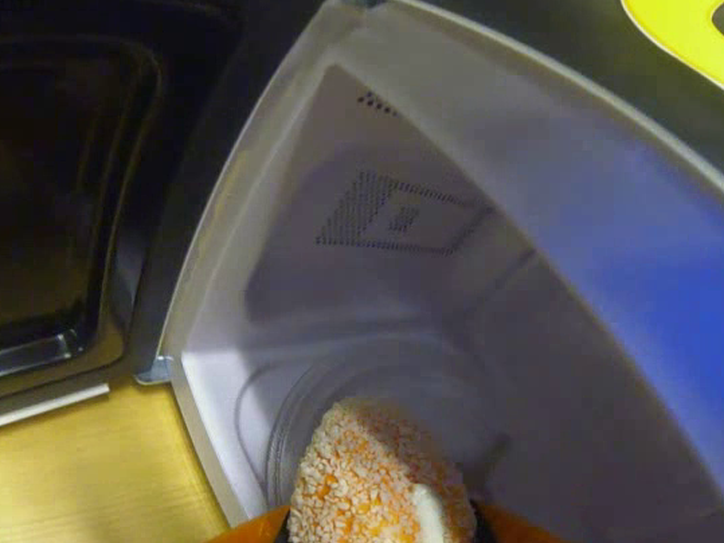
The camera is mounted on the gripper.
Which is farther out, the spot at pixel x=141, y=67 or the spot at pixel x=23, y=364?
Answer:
spot at pixel x=23, y=364
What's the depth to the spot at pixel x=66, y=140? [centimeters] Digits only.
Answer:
11.0
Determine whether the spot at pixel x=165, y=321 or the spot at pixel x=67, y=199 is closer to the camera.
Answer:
spot at pixel x=67, y=199
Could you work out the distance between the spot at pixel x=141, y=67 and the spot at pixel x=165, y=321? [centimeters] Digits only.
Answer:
14.2
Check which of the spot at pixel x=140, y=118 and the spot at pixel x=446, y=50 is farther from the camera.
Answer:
spot at pixel x=140, y=118
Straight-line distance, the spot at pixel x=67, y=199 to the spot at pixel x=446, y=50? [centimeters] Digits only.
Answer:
13.5
